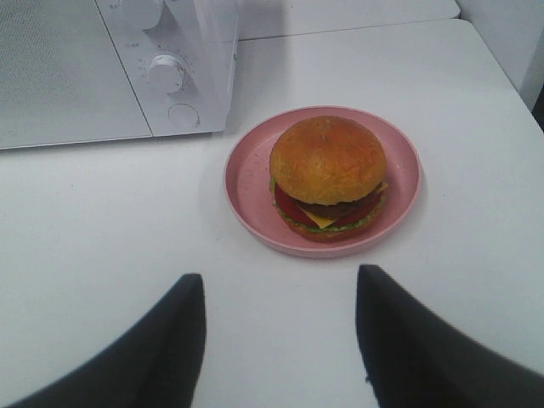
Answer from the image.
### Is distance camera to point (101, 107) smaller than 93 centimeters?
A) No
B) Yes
B

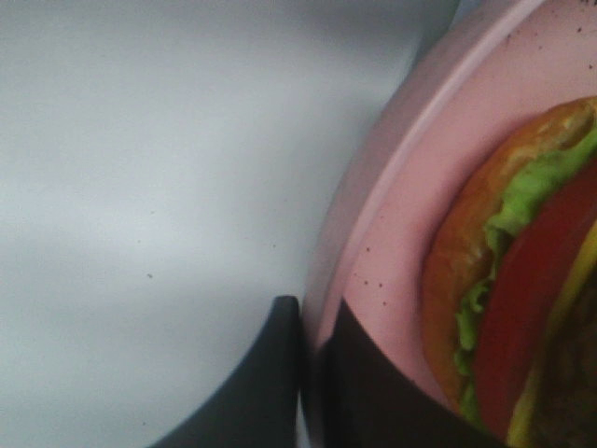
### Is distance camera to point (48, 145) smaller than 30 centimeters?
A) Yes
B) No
A

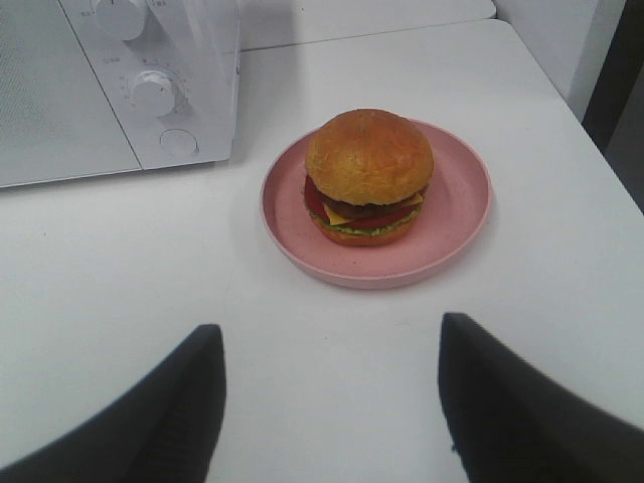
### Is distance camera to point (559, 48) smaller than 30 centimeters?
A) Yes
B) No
B

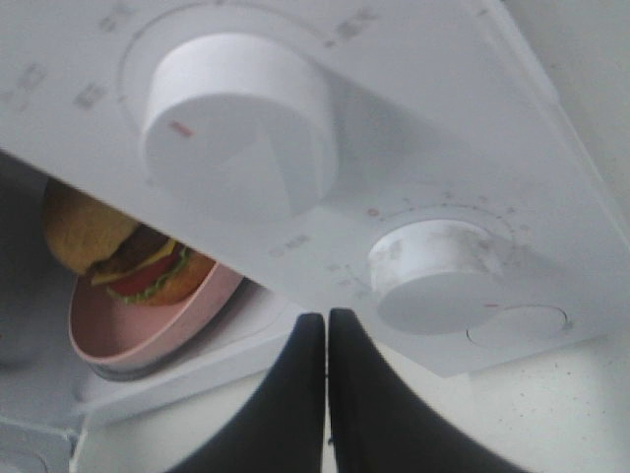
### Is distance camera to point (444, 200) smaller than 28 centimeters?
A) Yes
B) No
A

